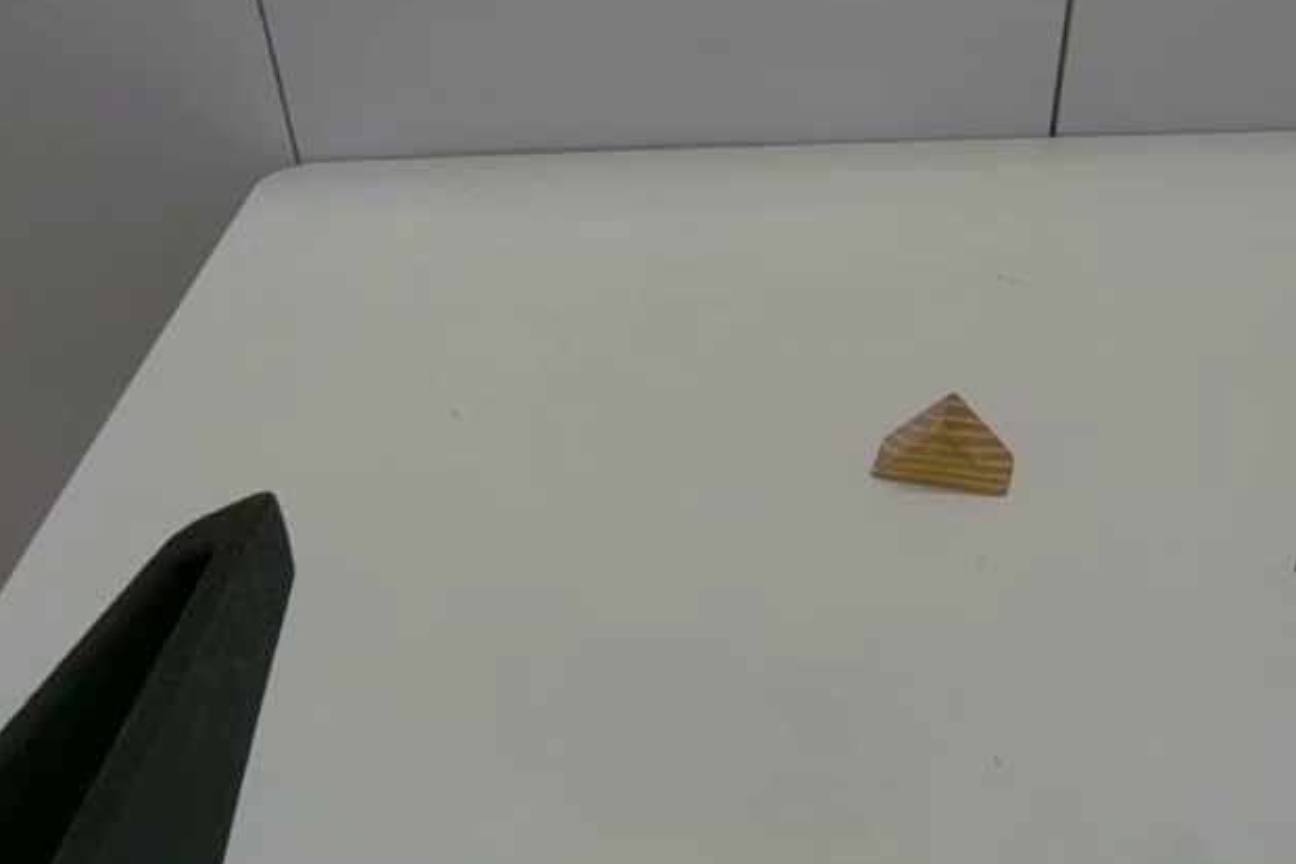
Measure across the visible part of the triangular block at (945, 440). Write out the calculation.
True size ≈ 4.2 cm
Edge pixels: (891, 433), (1008, 450)
Size in the image = sqrt((1008 - 891)^2 + (450 - 433)^2) = 118 px
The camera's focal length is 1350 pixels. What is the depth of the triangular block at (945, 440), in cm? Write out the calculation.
Depth = focal length * true size / size in the image = 1350 * 4.2 / 118 = 48.1 cm
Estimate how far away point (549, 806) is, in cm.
37.4
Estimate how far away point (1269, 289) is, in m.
0.574
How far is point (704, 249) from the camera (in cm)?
61.9
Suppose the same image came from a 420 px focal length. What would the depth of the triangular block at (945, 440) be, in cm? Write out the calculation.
Depth = focal length * true size / size in the image = 420 * 4.2 / 118 = 14.9 cm
